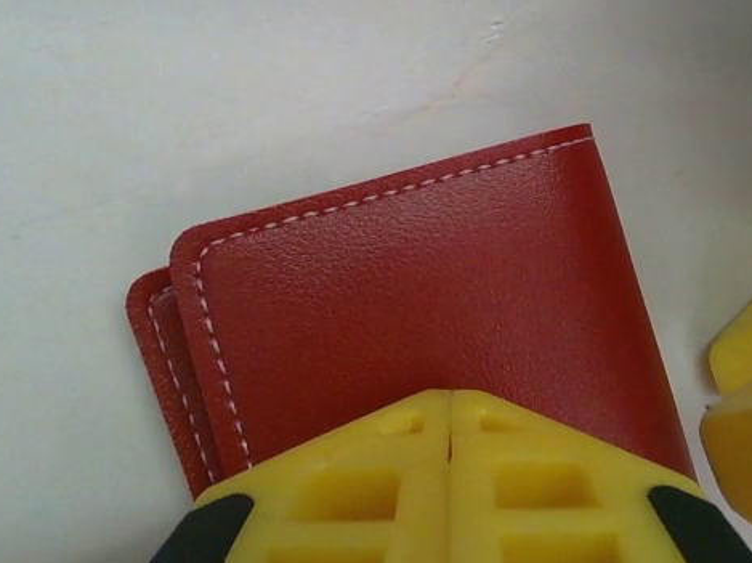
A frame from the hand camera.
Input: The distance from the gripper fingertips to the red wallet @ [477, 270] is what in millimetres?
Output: 23mm
